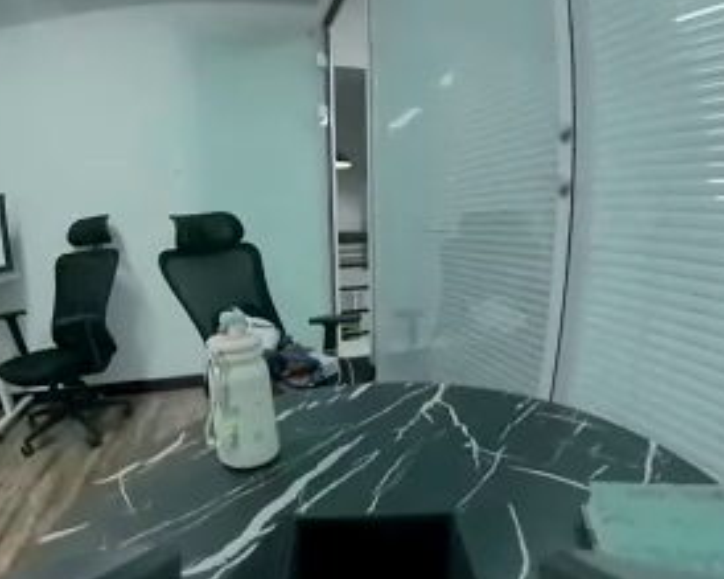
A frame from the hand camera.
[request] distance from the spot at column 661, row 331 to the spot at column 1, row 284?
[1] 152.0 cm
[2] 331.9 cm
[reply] 2
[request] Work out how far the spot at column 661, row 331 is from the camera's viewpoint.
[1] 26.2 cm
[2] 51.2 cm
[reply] 2
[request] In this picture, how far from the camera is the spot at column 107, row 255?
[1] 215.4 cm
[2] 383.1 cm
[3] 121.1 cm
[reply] 1
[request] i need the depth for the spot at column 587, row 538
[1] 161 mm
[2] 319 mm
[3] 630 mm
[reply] 2
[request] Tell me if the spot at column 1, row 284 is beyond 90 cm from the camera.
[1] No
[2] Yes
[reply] 2
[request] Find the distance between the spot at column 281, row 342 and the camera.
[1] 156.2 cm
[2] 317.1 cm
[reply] 1
